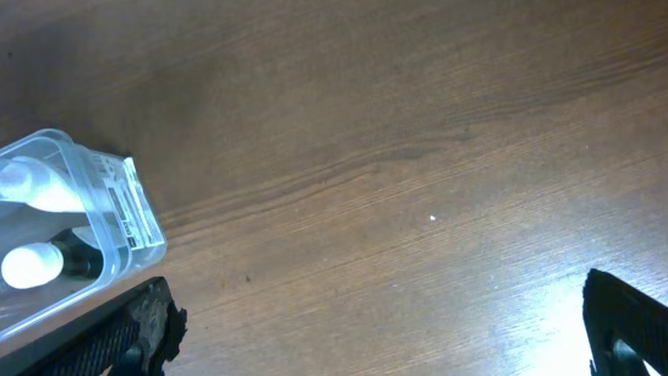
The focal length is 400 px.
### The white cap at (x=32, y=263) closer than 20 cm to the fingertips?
Nope.

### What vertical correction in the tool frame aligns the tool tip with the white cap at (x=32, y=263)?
11.7 cm down.

